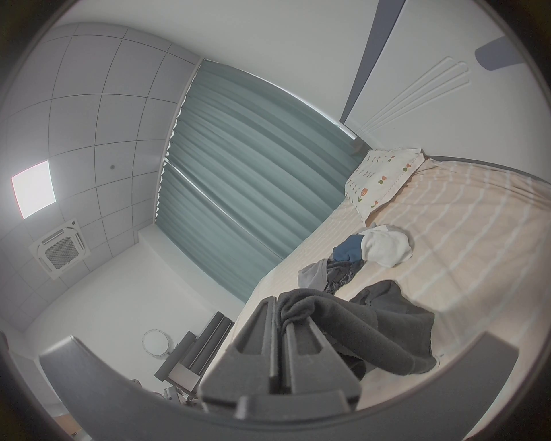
Prompt: The spot at pixel column 341, row 234: less than 6 feet from camera?
Response: yep

Prompt: From the camera, how far is the spot at pixel column 313, row 252?
Response: It's 3.5 feet away.

Prompt: What depth does the camera see the spot at pixel column 209, row 204 at?
Response: 6.9 feet from the camera.

Prompt: The spot at pixel column 274, row 257 — depth?
Response: The depth is 6.9 feet.

Prompt: the depth at the spot at pixel column 166, row 250?
Response: 8.7 feet.

Prompt: The spot at pixel column 285, row 229 vs the spot at pixel column 163, row 174: is the first one farther from the camera?
Response: nope

Prompt: I want to know how far the spot at pixel column 341, row 234 is from the spot at pixel column 209, row 204.
Response: Approximately 6.2 feet.

